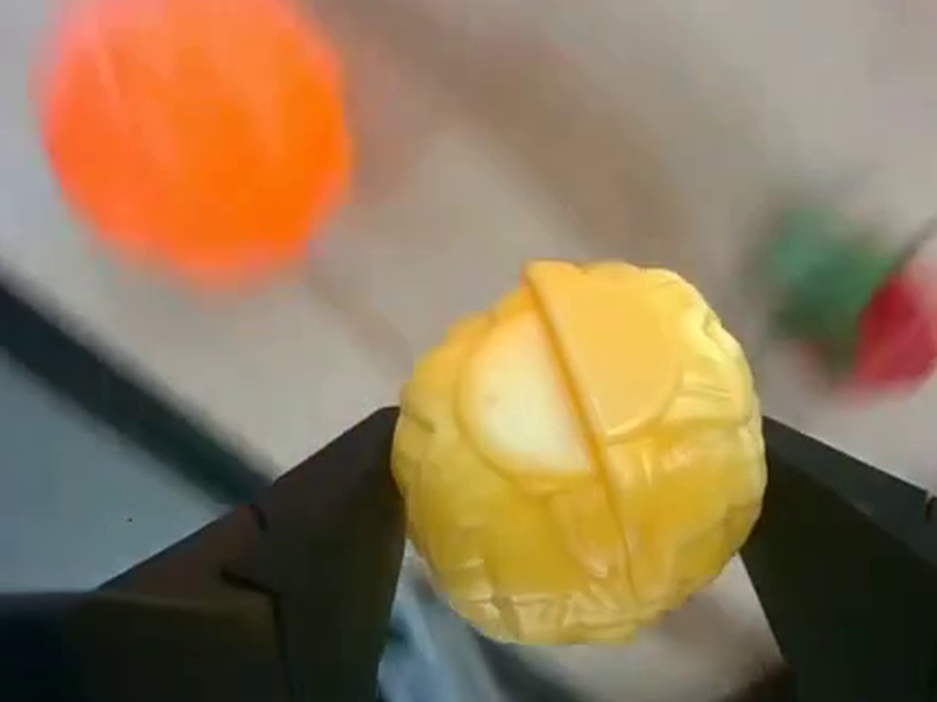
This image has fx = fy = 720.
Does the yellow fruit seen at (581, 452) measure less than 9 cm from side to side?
Yes.
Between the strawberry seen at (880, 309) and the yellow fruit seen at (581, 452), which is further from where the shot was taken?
The strawberry.
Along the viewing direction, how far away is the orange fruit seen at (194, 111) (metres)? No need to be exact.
Around 0.12 m.
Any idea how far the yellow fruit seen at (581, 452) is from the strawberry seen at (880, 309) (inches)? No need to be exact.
Around 4 in.
